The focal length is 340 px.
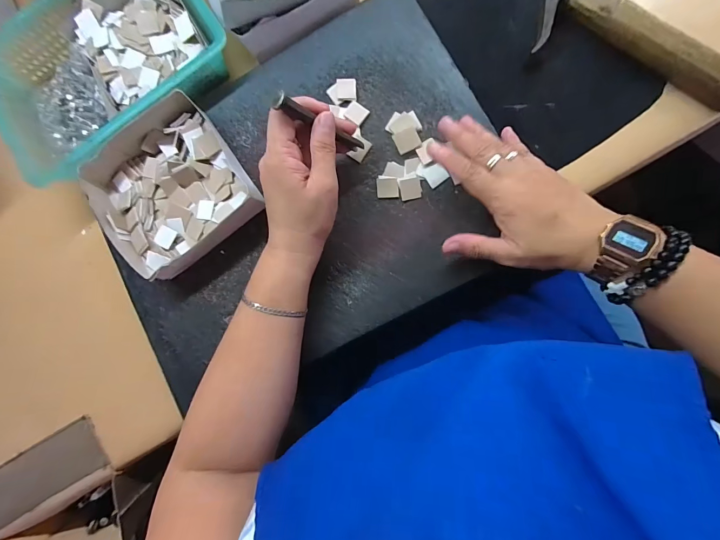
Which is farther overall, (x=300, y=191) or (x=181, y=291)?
(x=181, y=291)

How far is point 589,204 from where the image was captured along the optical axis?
0.896ft

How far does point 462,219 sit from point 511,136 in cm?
8.7

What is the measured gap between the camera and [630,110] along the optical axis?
0.322m

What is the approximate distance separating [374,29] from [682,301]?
0.352m

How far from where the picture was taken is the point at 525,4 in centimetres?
33.6

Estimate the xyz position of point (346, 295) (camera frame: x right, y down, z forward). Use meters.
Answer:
(-0.014, 0.025, 0.332)

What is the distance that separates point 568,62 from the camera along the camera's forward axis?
12.97 inches

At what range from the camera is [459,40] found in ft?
1.134

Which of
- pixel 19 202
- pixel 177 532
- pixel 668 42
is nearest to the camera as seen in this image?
pixel 177 532

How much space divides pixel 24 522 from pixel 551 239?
631 millimetres

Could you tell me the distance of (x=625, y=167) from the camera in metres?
0.327

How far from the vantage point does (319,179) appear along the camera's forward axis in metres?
0.267

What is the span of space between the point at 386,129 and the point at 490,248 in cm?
15.3

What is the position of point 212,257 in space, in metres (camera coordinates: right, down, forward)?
(-0.150, -0.012, 0.343)

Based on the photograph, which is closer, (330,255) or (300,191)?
(300,191)

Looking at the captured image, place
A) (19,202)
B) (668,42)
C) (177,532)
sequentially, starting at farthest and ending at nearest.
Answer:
(19,202), (668,42), (177,532)

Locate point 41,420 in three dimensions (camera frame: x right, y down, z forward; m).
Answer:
(-0.471, 0.224, 0.500)

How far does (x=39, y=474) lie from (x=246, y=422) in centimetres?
29.9

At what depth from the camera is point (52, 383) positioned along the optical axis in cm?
51.9

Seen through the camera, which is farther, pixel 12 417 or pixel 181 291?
pixel 12 417

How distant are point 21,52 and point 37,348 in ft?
1.299

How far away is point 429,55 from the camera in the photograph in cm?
33.0
